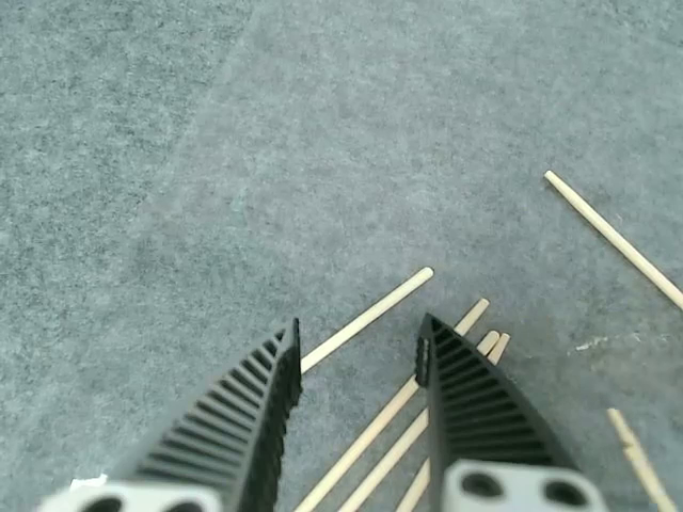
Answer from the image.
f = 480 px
<question>distance from camera to the spot at (592, 92)? Report lengths in inches.</question>
<answer>about 11.0 inches</answer>
<question>how far is the spot at (226, 371) from the spot at (288, 297) in real life
Report lengths in inches.</question>
<answer>about 5.3 inches</answer>
<question>How far from the camera would you say the spot at (241, 294) is? Report lengths in inches.</question>
<answer>about 9.3 inches</answer>
<question>Tell me the distance from the camera to the spot at (288, 297). Report lengths in inches.</question>
<answer>about 9.3 inches</answer>
